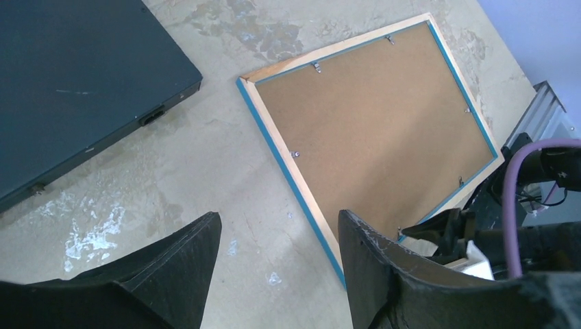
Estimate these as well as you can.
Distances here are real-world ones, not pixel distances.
Tell me the distance between pixel <279, 78> and pixel <183, 185>. No need to be exact. Say it as you would aloud. twenty centimetres
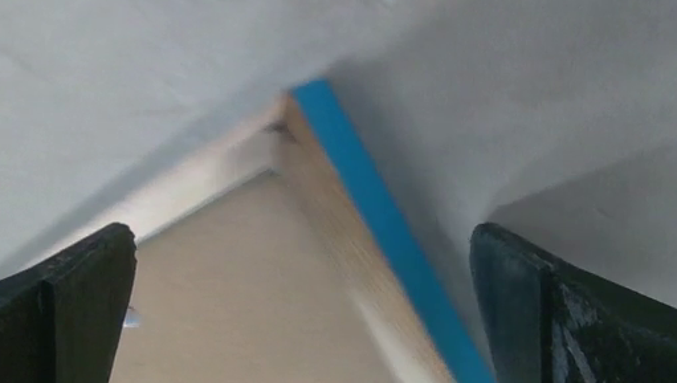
Tell me the distance between pixel <243, 382> and pixel <598, 223>. No need to be exact. Say it as you would aloud. fourteen centimetres
